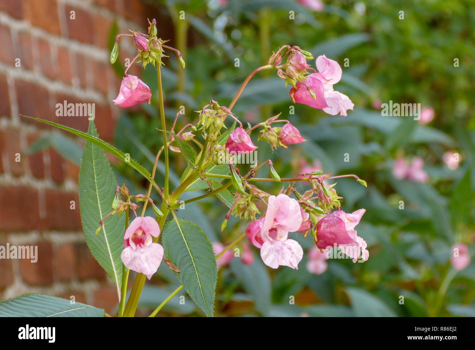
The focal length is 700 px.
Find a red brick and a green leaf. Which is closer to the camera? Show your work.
Red brick: pixel (35, 158), depth ≈ 95.9 cm
Green leaf: pixel (99, 207), depth ≈ 43.1 cm
Depths: 43.1 < 95.9
Closer to the camera: green leaf
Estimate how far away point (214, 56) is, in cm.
140.3
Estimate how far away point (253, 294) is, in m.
0.960
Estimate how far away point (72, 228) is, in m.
1.024
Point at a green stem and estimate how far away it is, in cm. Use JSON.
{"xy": [162, 128], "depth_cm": 40.2}
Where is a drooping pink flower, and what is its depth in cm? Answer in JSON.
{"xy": [277, 232], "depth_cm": 39.0}
